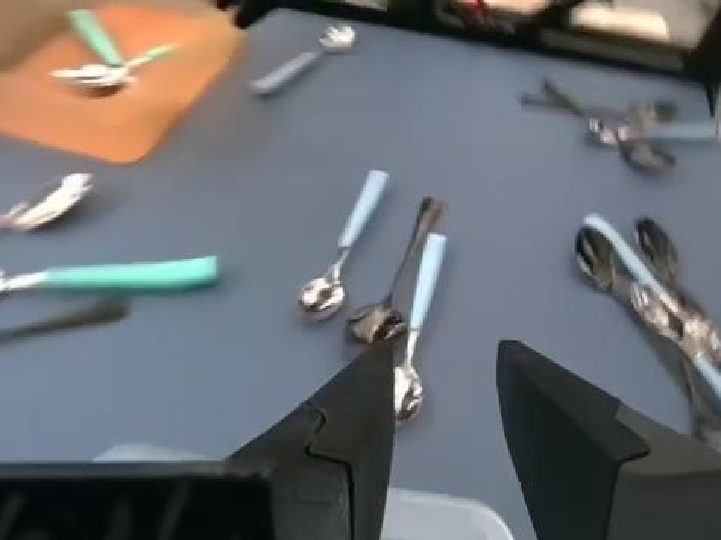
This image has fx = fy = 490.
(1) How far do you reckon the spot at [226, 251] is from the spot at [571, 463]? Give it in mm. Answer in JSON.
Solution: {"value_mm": 333}
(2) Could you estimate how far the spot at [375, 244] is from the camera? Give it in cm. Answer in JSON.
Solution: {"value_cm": 38.3}
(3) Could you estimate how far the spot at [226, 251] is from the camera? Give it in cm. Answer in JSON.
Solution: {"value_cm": 37.2}
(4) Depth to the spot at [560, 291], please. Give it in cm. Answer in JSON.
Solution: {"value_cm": 36.4}
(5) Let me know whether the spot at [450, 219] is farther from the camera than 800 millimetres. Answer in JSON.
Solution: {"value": false}
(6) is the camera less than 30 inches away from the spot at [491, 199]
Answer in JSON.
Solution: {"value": true}
